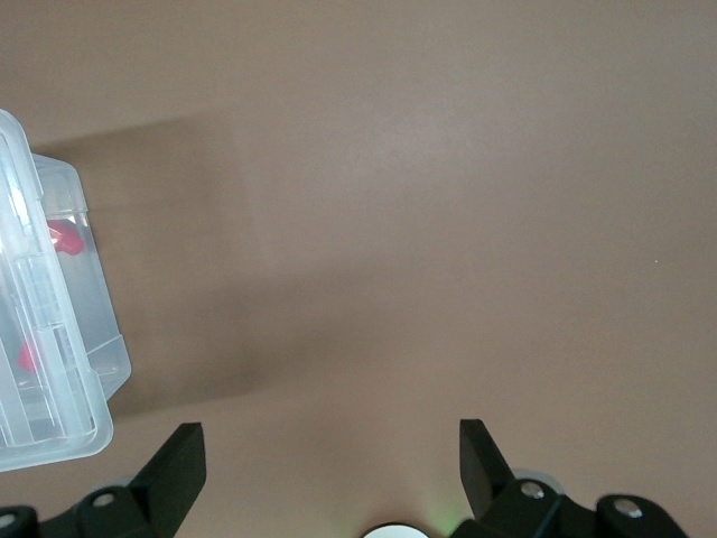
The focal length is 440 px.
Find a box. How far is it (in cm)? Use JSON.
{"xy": [48, 383], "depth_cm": 51.9}
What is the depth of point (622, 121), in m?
0.606
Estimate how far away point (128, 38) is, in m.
0.588
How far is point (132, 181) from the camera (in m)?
0.617
